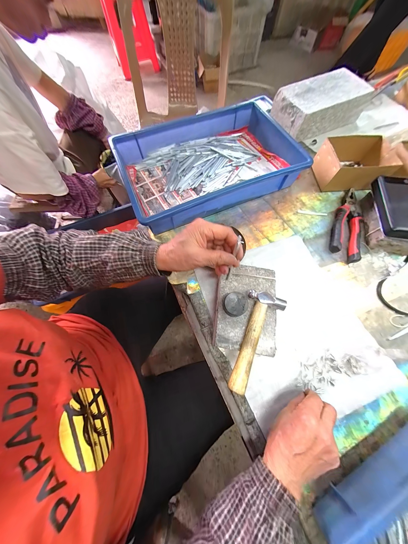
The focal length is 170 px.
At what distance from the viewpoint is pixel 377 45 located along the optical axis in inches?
42.12

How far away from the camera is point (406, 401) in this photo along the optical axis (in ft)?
0.968

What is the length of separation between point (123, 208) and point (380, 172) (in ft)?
2.610

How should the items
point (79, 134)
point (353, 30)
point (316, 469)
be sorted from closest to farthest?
point (316, 469) → point (79, 134) → point (353, 30)

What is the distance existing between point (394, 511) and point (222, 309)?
0.292 meters

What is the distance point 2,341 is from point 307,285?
0.477 meters

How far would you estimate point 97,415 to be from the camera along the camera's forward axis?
0.689 feet

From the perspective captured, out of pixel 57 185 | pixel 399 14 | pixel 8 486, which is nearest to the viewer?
pixel 8 486

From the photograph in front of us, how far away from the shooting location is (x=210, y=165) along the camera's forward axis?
1.568 feet

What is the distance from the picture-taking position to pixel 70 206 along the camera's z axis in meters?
0.629

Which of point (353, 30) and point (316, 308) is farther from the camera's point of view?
point (353, 30)

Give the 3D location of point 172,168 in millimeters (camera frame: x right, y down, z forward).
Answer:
(-89, -293, 485)

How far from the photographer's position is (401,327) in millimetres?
335

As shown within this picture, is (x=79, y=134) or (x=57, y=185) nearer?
(x=57, y=185)

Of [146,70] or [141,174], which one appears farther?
[146,70]

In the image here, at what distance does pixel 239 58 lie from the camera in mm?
1443

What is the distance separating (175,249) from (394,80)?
97.5cm

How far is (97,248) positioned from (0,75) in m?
0.492

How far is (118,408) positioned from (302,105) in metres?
0.795

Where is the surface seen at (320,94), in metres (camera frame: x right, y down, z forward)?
(0.322, -0.487, 0.472)

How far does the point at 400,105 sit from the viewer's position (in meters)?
0.561

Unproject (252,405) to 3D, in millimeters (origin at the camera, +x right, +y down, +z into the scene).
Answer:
(82, 226, 289)

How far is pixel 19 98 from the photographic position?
40.2 centimetres
